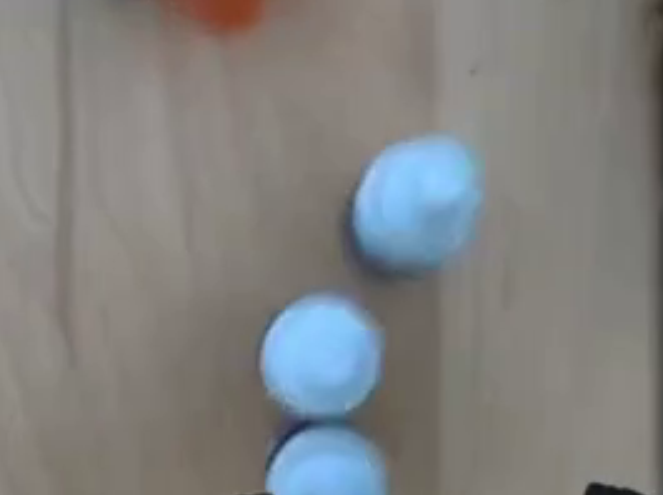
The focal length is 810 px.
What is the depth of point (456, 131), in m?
0.155
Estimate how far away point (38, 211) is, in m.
0.147
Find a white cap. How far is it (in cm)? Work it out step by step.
Position in the image: (326, 343)
Edges: (321, 293), (321, 418)
Span in pixels = 418 - 293 = 125 px
Actual span: about 2.0 cm
Depth = focal length * actual span / span in pixels = 810 * 2.0 / 125 = 13.0 cm
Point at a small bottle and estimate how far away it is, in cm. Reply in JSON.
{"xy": [421, 193], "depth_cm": 11.0}
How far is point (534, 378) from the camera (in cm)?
16.0
